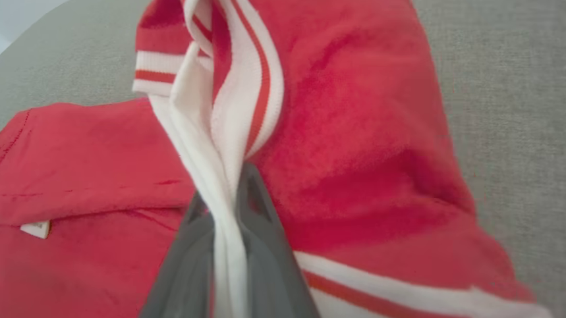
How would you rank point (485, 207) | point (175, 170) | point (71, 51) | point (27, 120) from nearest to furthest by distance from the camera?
point (485, 207) → point (175, 170) → point (27, 120) → point (71, 51)

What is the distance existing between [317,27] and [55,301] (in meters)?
0.188

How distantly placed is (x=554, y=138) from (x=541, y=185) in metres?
0.023

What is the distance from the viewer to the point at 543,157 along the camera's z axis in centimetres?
13.9

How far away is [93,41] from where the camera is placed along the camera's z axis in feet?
1.024

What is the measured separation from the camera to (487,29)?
184 millimetres

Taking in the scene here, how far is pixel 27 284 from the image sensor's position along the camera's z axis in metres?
0.169

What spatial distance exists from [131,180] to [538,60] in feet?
0.710

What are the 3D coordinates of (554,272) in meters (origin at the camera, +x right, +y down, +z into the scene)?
(0.091, 0.039, 0.117)

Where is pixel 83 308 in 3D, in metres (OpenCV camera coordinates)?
(-0.102, 0.077, 0.153)

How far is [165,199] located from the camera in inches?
6.61

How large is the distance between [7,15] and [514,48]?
1121 mm

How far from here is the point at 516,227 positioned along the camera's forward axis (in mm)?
127

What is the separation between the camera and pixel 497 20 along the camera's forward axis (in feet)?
0.610

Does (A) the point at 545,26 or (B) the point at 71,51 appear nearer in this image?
(A) the point at 545,26

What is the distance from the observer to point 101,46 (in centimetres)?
29.8

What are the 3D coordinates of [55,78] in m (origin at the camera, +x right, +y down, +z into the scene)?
(-0.218, -0.078, 0.288)

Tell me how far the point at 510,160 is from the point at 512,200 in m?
0.018

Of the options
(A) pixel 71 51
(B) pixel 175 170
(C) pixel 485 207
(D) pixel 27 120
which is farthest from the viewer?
(A) pixel 71 51

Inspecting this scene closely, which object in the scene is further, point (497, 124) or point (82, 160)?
point (82, 160)

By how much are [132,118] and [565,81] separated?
229mm

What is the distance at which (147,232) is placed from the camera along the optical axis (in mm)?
169

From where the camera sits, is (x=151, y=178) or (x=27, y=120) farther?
(x=27, y=120)
